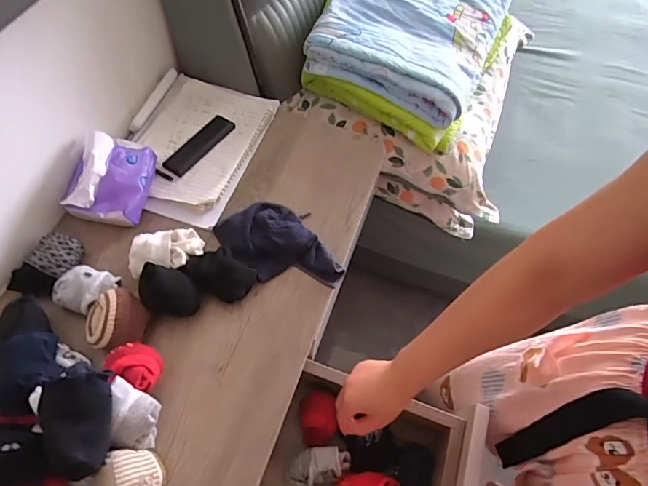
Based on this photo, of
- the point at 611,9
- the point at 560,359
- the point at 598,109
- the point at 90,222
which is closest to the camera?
the point at 560,359

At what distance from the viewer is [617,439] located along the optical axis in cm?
41.1

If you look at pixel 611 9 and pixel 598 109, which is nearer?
pixel 598 109

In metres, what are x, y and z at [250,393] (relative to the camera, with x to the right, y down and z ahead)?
(-0.096, 0.193, 0.579)

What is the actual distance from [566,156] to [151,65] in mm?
933

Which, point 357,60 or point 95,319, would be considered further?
point 357,60

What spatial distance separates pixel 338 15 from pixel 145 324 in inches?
23.76

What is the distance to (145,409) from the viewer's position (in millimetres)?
495

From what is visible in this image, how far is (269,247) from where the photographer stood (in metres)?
0.642

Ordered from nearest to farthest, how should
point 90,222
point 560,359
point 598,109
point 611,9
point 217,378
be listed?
point 560,359 → point 217,378 → point 90,222 → point 598,109 → point 611,9

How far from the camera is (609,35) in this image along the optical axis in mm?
1214

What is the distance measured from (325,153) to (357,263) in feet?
1.776

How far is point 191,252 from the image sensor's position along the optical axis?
24.59 inches

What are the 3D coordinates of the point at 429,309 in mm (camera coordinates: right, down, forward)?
(301, 190, 1291)

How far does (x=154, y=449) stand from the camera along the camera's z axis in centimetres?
53.1

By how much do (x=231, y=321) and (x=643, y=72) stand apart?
1.248 meters

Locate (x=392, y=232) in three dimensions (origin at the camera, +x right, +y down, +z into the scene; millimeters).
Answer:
(157, -26, 1028)

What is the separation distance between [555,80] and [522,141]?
0.234 m

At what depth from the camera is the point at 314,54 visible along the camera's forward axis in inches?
29.89

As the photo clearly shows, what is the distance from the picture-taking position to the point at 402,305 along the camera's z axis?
129.7 centimetres

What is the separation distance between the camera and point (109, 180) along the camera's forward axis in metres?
0.624

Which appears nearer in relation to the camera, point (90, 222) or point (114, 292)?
point (114, 292)

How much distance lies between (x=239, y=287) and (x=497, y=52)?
2.604ft
